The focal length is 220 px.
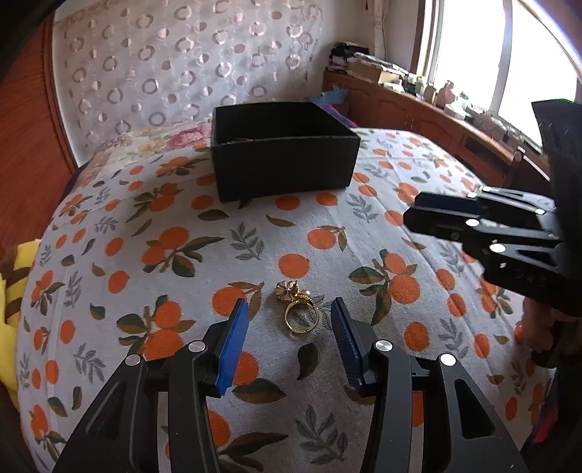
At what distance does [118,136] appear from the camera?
0.905 meters

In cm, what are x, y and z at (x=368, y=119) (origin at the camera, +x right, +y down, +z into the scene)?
(62.6, -103.5, 151.2)

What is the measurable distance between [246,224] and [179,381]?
0.135 m

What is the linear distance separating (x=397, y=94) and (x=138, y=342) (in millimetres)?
1749

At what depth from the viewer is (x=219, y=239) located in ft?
0.541

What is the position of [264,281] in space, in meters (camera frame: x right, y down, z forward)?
(-0.017, 0.022, 0.144)

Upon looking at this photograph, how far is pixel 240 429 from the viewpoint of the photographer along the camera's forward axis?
84mm

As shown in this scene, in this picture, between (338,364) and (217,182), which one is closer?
(338,364)

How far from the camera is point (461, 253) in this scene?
0.170 metres

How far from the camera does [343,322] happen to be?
3.72 inches

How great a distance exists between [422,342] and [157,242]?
0.209m

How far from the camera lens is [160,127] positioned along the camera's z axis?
3.372ft

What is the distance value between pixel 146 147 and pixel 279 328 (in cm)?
114.7

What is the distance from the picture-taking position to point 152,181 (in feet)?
0.708

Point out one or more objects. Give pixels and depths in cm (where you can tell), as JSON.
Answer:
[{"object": "bed", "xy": [153, 233], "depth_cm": 16.5}, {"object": "black box", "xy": [284, 160], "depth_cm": 17.3}, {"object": "gold ring", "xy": [301, 317]}]

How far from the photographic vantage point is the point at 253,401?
0.313 ft

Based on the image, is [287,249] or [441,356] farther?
[287,249]

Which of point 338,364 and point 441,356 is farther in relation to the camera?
point 338,364
